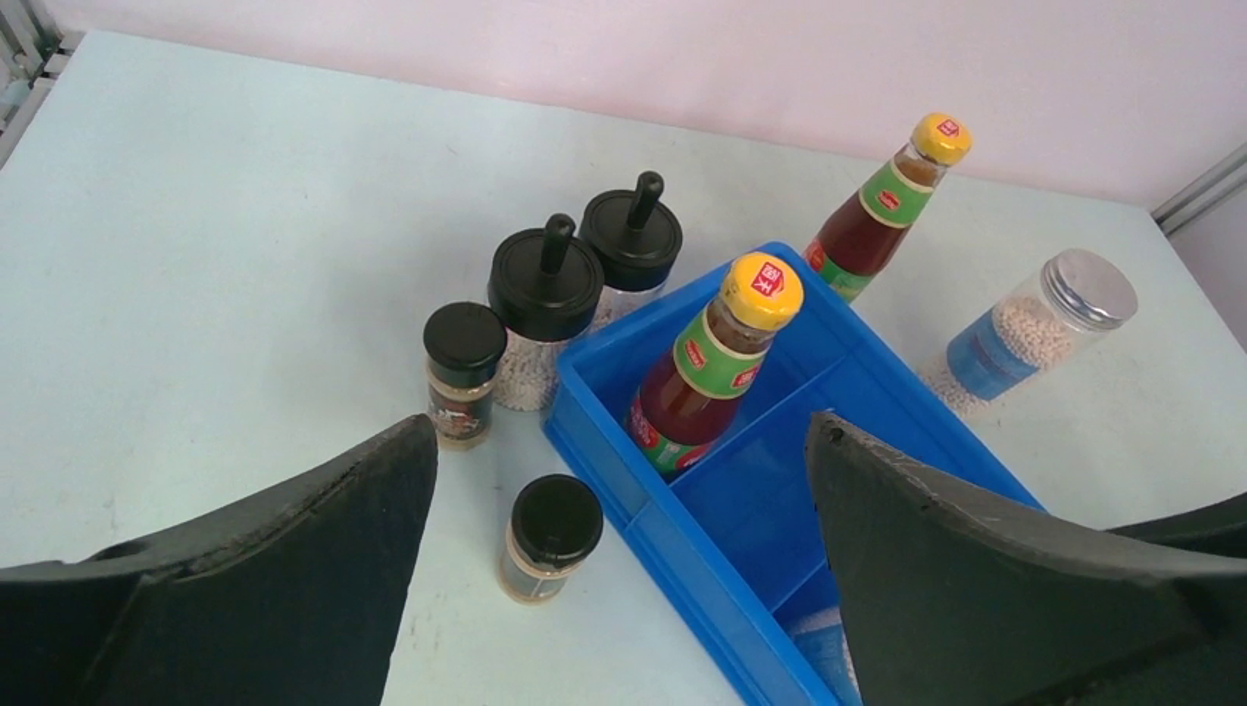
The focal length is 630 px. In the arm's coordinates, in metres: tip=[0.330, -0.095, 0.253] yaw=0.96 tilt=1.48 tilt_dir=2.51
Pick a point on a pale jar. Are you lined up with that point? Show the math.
Pale jar: pixel (1021, 331)
Going straight down, the gripper lands at: (512, 630)
Gap right in the picture ≈ 0.315 m
Gap up in the picture ≈ 0.184 m
Picture right, in the arm's axes = (cos(yaw), sin(yaw)) = (cos(0.96), sin(0.96)) = (0.574, 0.819)
Picture up, in the arm's axes = (-sin(yaw), cos(yaw)) = (-0.819, 0.574)
Move = gap right × picture right + gap up × picture up = 0.315 × (0.574, 0.819) + 0.184 × (-0.819, 0.574) = (0.030, 0.364) m
New position = tip + move = (0.330, -0.095) + (0.030, 0.364) = (0.360, 0.269) m
Length of the move = √(0.030² + 0.364²) = 0.365 m
Lined up (within 0.02 m)? 0.365 ≥ 0.02, so no
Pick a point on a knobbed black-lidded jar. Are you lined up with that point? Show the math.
Knobbed black-lidded jar: pixel (544, 302)
Going straight down, the gripper lands at: (512, 630)
Gap right in the picture ≈ -0.008 m (as if seen from straight overhead; perspective puts the point's pixel right of the landing spot)
Gap up in the picture ≈ 0.140 m
Picture right, in the arm's axes = (cos(yaw), sin(yaw)) = (cos(0.96), sin(0.96)) = (0.574, 0.819)
Picture up, in the arm's axes = (-sin(yaw), cos(yaw)) = (-0.819, 0.574)
Move = gap right × picture right + gap up × picture up = -0.008 × (0.574, 0.819) + 0.140 × (-0.819, 0.574) = (-0.119, 0.074) m
New position = tip + move = (0.330, -0.095) + (-0.119, 0.074) = (0.211, -0.021) m
Length of the move = √((-0.119)² + 0.074²) = 0.140 m
Lined up (within 0.02 m)? 0.140 ≥ 0.02, so no
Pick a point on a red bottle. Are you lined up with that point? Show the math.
Red bottle: pixel (706, 375)
Going straight down, the gripper lands at: (512, 630)
Gap right in the picture ≈ 0.067 m
Gap up in the picture ≈ 0.087 m
Picture right, in the arm's axes = (cos(yaw), sin(yaw)) = (cos(0.96), sin(0.96)) = (0.574, 0.819)
Picture up, in the arm's axes = (-sin(yaw), cos(yaw)) = (-0.819, 0.574)
Move = gap right × picture right + gap up × picture up = 0.067 × (0.574, 0.819) + 0.087 × (-0.819, 0.574) = (-0.033, 0.105) m
New position = tip + move = (0.330, -0.095) + (-0.033, 0.105) = (0.297, 0.010) m
Length of the move = √((-0.033)² + 0.105²) = 0.110 m
Lined up (within 0.02 m)? 0.110 ≥ 0.02, so no
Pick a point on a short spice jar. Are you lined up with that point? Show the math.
Short spice jar: pixel (552, 537)
Going straight down, the gripper lands at: (512, 630)
Gap right in the picture ≈ 0.005 m
Gap up in the picture ≈ 0.019 m
Picture right, in the arm's axes = (cos(yaw), sin(yaw)) = (cos(0.96), sin(0.96)) = (0.574, 0.819)
Picture up, in the arm's axes = (-sin(yaw), cos(yaw)) = (-0.819, 0.574)
Move = gap right × picture right + gap up × picture up = 0.005 × (0.574, 0.819) + 0.019 × (-0.819, 0.574) = (-0.013, 0.015) m
New position = tip + move = (0.330, -0.095) + (-0.013, 0.015) = (0.317, -0.080) m
Length of the move = √((-0.013)² + 0.015²) = 0.01985 m
Lined up (within 0.02 m)? 0.01985 < 0.02, so yes
